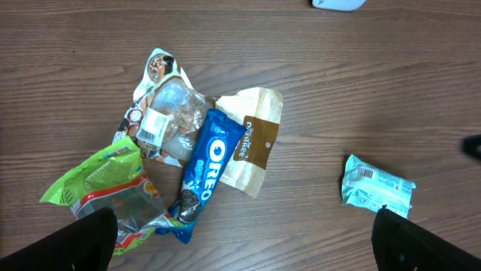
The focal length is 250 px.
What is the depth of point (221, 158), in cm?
32.4
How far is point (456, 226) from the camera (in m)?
0.443
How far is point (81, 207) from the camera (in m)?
0.289
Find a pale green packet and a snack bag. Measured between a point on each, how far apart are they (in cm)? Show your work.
Pale green packet: pixel (373, 189), depth ≈ 38.3 cm
Snack bag: pixel (107, 183), depth ≈ 30.9 cm
Gap in the image plane ≈ 37.9 cm
Depth gap = 38.3 − 30.9 = 7.4 cm
Distance = √(gap in the image plane² + depth gap²) = √(37.9² + 7.4²) = 38.6 cm
